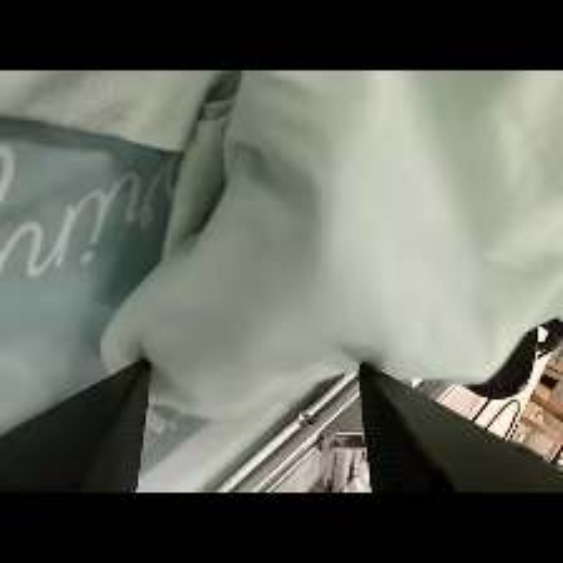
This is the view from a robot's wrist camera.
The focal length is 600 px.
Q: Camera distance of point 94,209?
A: Around 6.6in.
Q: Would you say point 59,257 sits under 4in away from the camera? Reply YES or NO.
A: NO
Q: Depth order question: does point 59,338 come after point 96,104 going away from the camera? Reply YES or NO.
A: YES
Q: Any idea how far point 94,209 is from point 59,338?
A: That's roughly 1.6in.
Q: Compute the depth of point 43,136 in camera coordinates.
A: The camera is 5.7in from point 43,136.
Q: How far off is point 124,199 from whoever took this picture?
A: About 6.8in.
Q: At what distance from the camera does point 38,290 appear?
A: That's 6.6in.
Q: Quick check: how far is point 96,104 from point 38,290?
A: I get 2.1in.
